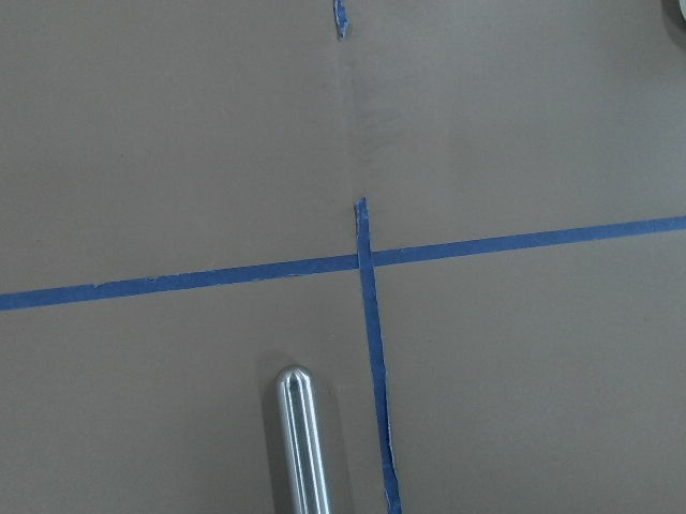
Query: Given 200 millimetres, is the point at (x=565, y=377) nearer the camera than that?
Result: no
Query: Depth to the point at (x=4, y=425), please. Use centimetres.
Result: 29.0 centimetres
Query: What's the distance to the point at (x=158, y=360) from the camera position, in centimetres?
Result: 30.4 centimetres
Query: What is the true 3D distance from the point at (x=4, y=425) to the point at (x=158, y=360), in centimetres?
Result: 9.3 centimetres
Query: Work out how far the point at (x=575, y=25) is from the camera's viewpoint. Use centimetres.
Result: 35.3 centimetres
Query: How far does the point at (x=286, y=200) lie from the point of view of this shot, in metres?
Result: 0.318 metres
